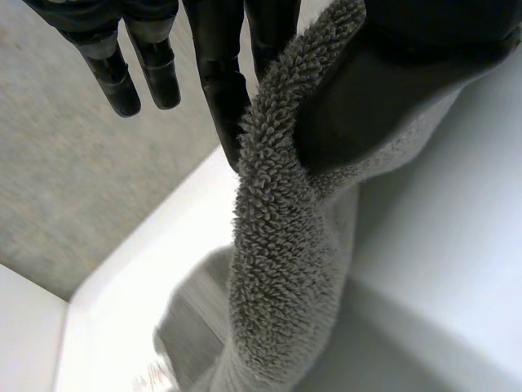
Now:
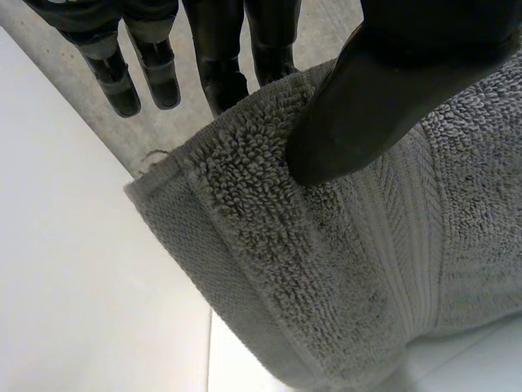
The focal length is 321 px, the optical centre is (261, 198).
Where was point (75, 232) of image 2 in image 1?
out of view
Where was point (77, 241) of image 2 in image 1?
out of view
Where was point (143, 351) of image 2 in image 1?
out of view
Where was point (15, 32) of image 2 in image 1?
out of view
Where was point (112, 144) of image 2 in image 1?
out of view
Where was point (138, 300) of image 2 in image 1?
out of view
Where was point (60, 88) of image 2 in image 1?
out of view
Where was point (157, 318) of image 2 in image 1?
out of view
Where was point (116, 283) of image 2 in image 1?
out of view
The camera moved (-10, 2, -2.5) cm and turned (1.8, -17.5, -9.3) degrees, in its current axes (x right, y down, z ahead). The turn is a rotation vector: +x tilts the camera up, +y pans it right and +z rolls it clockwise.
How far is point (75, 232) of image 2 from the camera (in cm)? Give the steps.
Same point in image 1: out of view, so can't triangulate
Estimated depth ≈ 40.9 cm
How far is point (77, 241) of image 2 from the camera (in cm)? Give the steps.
Same point in image 1: out of view, so can't triangulate
Estimated depth ≈ 40.2 cm
